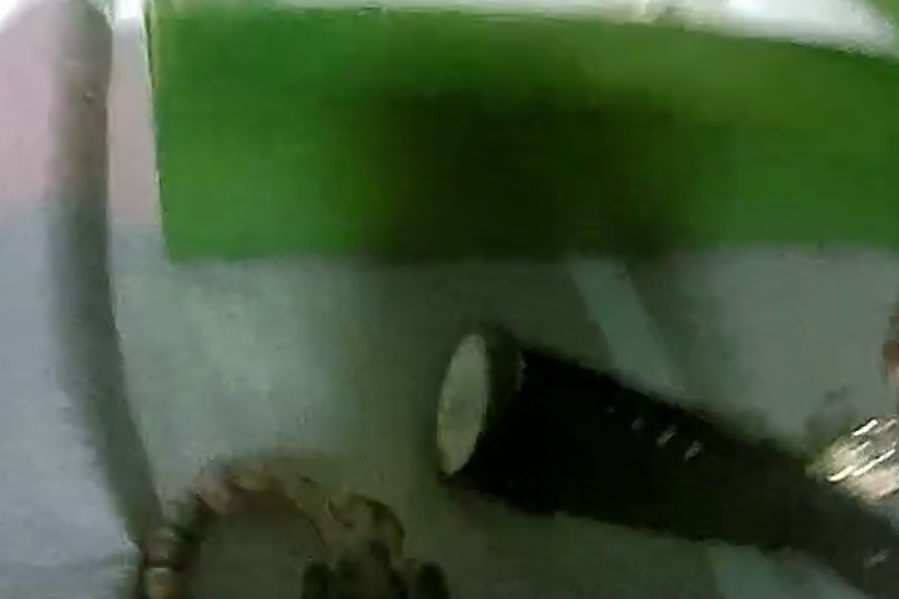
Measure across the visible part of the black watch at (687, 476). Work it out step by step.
Real size: about 2.6 cm
Endpoints: (664, 537), (711, 416)
Size in the image = sqrt((711 - 664)^2 + (537 - 416)^2) = 130 px
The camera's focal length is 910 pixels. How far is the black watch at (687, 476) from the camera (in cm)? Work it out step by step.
Distance = focal length * real size / size in the image = 910 * 2.6 / 130 = 18.2 cm
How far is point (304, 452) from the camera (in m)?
0.19
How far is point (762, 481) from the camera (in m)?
0.17
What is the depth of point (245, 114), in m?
0.19
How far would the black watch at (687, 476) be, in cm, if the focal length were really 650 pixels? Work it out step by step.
Distance = focal length * real size / size in the image = 650 * 2.6 / 130 = 13.0 cm
